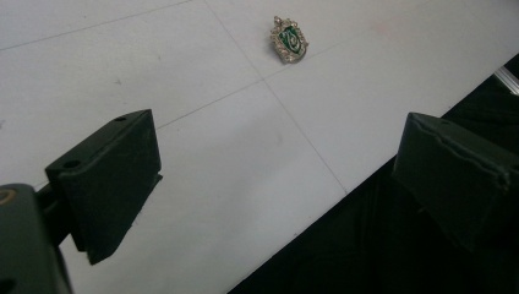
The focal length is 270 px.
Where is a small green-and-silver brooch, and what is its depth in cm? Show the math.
Location: (290, 44)
Opposite edges: (275, 18), (299, 59)
Span in the image = sqrt((299 - 275)^2 + (59 - 18)^2) = 48 px
Actual span: about 3.8 cm
Depth = focal length * actual span / span in the image = 270 * 3.8 / 48 = 21.4 cm
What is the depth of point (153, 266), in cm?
14.4
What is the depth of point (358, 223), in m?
0.186
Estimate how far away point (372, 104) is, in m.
0.231
